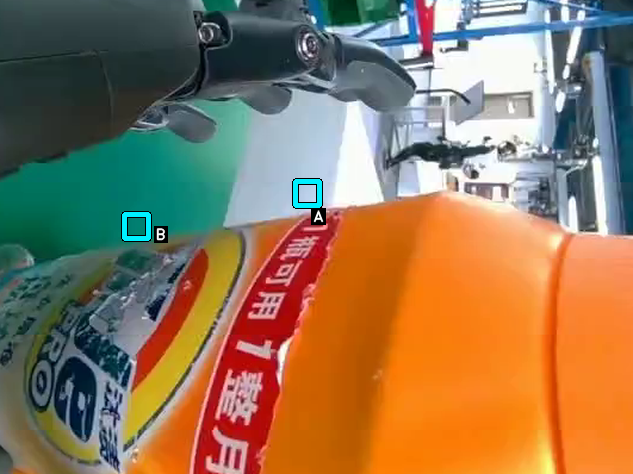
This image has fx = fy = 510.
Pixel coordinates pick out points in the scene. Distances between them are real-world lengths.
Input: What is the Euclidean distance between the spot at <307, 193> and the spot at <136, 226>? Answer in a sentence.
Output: They're about 36.9 in apart.
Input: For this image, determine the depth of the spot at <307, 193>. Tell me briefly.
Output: Maybe 57.8 in.
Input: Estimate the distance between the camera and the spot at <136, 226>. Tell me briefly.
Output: 21.7 in, roughly.
